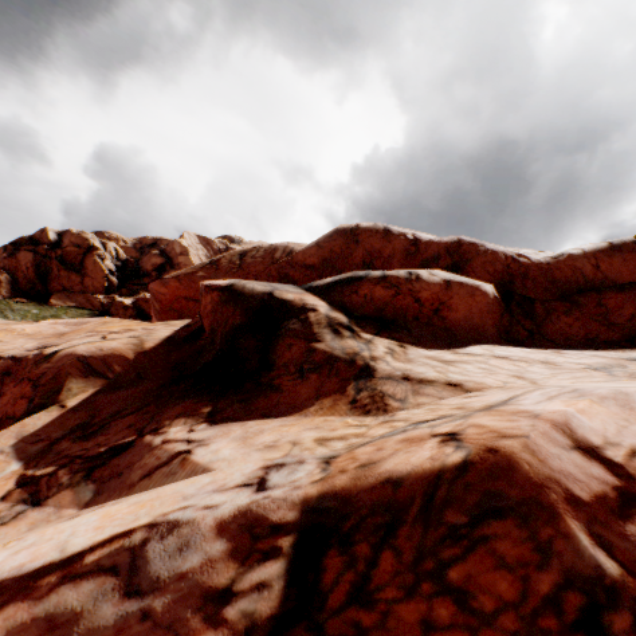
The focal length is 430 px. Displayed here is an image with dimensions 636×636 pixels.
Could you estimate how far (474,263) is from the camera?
1824 centimetres

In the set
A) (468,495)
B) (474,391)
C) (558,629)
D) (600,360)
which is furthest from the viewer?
(600,360)

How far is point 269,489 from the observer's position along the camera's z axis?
242 inches

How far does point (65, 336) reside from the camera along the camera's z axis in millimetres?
18373

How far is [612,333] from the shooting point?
14.1 m

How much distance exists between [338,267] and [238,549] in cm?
1591

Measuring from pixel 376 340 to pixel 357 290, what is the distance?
10.7ft

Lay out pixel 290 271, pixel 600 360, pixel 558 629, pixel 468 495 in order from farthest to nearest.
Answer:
pixel 290 271 → pixel 600 360 → pixel 468 495 → pixel 558 629

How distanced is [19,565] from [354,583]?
414 cm

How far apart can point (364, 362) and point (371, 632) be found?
767 centimetres

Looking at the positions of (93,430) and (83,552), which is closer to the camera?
(83,552)

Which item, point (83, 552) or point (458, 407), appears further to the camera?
point (458, 407)

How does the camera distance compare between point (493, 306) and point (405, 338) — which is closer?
point (405, 338)

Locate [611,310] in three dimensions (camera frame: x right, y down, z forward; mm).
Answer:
(10734, -266, 14900)

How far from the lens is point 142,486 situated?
8.93m

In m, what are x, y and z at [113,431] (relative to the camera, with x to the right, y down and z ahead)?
(-5.47, 3.10, 11.87)

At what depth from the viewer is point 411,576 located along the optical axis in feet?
13.3

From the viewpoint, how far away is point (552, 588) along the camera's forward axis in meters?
3.37

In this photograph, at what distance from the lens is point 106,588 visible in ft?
15.7

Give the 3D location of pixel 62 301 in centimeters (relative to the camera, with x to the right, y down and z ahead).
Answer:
(-3562, -206, 6414)

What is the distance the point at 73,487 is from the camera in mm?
10051

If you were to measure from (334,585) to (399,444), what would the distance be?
2221mm

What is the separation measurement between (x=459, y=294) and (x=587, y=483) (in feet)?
38.3
